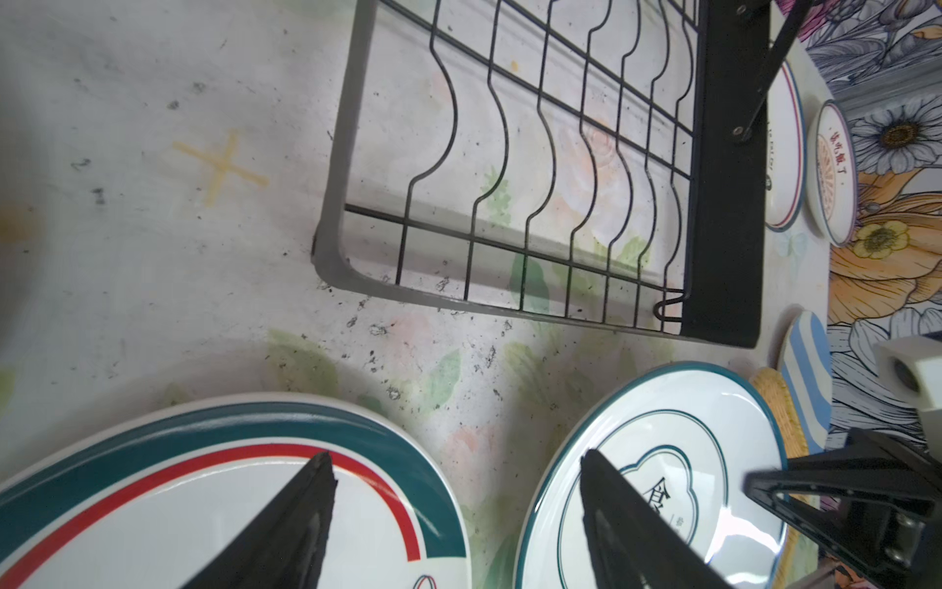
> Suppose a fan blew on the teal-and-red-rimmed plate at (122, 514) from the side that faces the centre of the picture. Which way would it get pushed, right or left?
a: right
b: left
b: left
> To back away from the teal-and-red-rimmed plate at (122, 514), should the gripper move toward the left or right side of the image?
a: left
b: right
b: right
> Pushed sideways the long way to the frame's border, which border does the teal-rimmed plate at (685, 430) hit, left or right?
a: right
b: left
b: left
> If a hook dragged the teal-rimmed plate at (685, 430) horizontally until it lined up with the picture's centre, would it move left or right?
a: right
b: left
b: left
